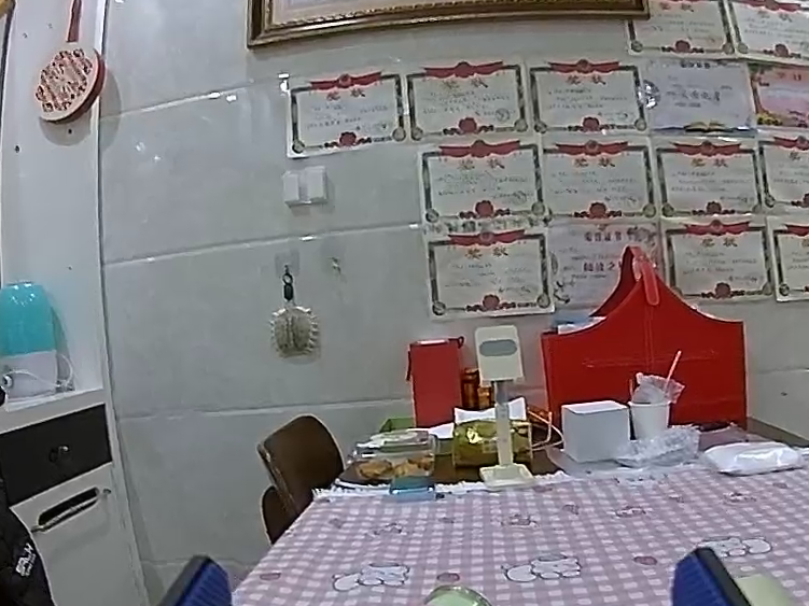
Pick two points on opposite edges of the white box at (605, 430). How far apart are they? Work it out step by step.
Physical size ≈ 11.5 cm
Edges: (562, 434), (630, 428)
Apparent size = sqrt((630 - 562)^2 + (434 - 428)^2) = 68 px
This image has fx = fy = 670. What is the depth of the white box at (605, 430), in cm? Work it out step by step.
Distance = focal length * physical size / apparent size = 670 * 11.5 / 68 = 113.3 cm
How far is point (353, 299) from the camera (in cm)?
150.4
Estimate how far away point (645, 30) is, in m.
1.403
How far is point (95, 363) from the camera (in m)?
1.525
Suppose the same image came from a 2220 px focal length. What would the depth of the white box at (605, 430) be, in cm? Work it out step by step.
Distance = focal length * physical size / apparent size = 2220 * 11.5 / 68 = 375.4 cm
